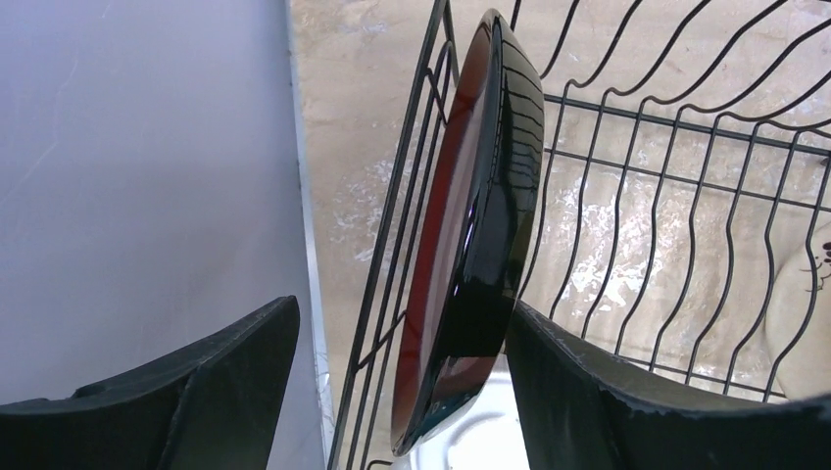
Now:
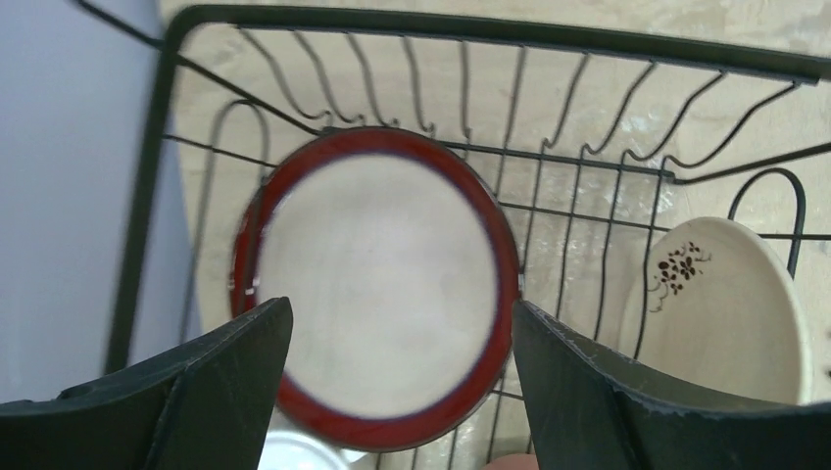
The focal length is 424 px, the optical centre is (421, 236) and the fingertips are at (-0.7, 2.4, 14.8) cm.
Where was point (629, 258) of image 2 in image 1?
[779, 238]
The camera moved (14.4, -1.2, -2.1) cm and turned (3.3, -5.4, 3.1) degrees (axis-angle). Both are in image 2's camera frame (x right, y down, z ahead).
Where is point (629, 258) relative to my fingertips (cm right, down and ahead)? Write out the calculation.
Match in image 1: (779, 238)
Lens distortion: small
Corrected for the turn = (779, 238) rotated by (-3.3, 5.4, -3.1) degrees = (854, 241)
Shift in x = 854 - 629 = 225 px
Pixels from centre = 854 - 421 = 433 px
Depth = (focal length * move right - pixels from centre * move ahead) / shift = (424 * 14.4 - 433 * (-2.1)) / 225 = (6105.6 - (-909.3)) / 225 = 7014.9 / 225 = 31.2 cm
Right of the camera ≈ 15.5 cm
Down from the camera ≈ 1.6 cm
From the fingertips = (right, down, depth) - fingertips = (15.5, 1.6, 31.2) - (-0.7, 2.4, 14.8) = (16.2, -0.8, 16.4) cm
If I closed now, would that point be between the fingertips? no
